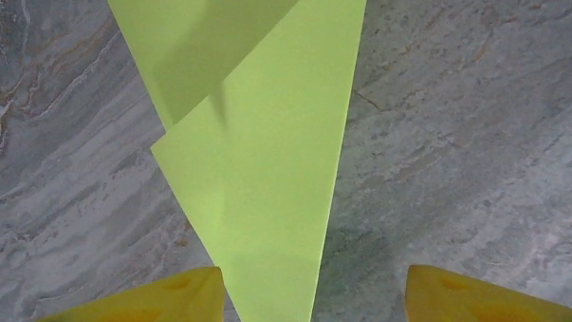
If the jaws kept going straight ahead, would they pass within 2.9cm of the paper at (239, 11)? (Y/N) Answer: N
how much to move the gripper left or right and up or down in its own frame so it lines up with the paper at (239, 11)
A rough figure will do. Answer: left by 2cm, then up by 6cm
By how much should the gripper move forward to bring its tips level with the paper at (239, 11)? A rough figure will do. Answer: 6cm
